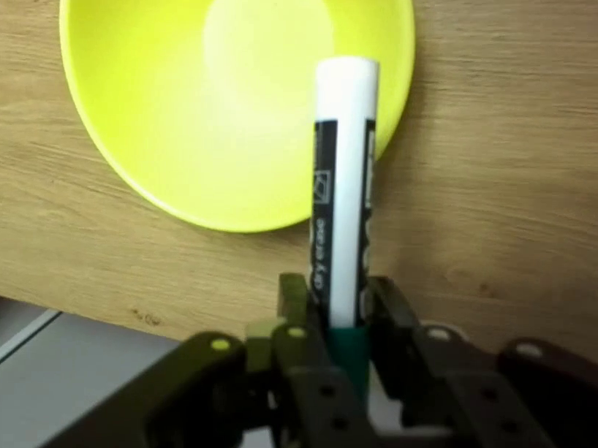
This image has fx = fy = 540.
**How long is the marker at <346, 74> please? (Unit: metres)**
~0.074 m

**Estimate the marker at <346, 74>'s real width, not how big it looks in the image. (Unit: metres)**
~0.016 m

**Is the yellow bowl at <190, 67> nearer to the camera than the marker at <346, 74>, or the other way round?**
The marker

